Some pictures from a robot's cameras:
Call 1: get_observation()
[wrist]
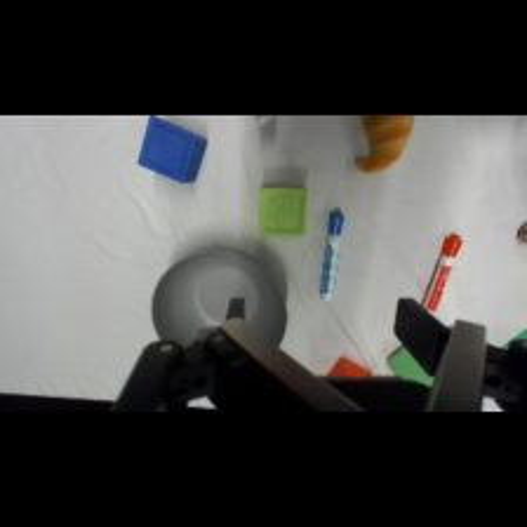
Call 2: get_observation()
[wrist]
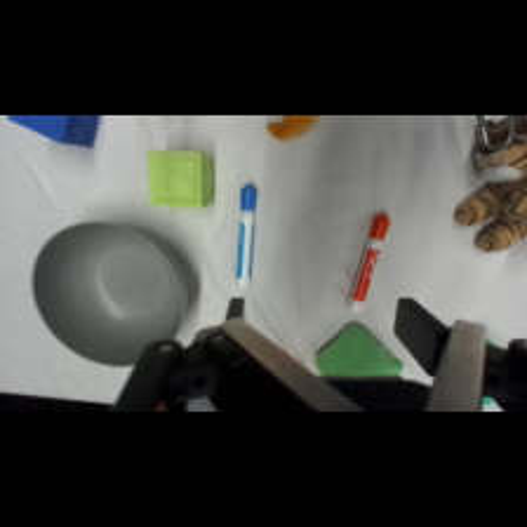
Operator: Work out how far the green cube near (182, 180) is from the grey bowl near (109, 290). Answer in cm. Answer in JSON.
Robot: {"answer_cm": 19}
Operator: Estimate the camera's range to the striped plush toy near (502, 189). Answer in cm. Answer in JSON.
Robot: {"answer_cm": 29}
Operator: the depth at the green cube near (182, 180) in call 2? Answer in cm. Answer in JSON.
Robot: {"answer_cm": 29}
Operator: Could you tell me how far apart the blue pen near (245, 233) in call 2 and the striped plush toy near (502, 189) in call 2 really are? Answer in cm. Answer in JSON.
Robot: {"answer_cm": 27}
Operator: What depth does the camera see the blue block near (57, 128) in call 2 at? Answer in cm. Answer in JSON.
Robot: {"answer_cm": 28}
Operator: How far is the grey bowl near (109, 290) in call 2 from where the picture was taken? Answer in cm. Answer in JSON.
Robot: {"answer_cm": 38}
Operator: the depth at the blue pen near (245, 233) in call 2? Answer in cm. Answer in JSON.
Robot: {"answer_cm": 33}
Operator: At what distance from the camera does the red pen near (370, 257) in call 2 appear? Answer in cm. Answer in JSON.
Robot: {"answer_cm": 33}
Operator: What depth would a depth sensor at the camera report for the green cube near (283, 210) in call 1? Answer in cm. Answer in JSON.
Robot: {"answer_cm": 33}
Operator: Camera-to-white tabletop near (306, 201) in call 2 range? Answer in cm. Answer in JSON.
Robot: {"answer_cm": 33}
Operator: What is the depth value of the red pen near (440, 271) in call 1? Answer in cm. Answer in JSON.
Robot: {"answer_cm": 38}
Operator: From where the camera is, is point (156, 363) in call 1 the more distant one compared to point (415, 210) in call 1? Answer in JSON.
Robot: {"answer": false}
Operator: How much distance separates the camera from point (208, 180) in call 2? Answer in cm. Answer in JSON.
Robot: {"answer_cm": 31}
